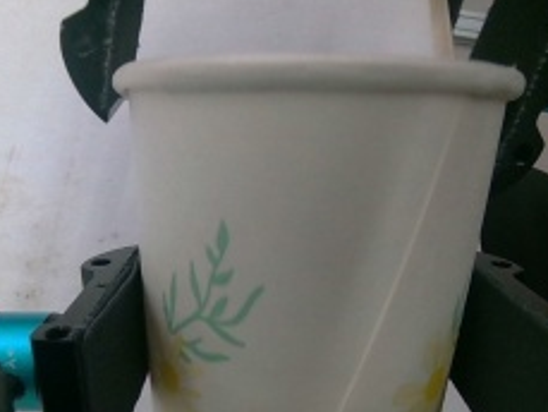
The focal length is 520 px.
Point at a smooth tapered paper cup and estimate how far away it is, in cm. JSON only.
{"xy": [305, 326], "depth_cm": 6.5}
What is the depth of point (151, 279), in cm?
7.7
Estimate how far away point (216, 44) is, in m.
0.22
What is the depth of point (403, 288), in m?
0.07
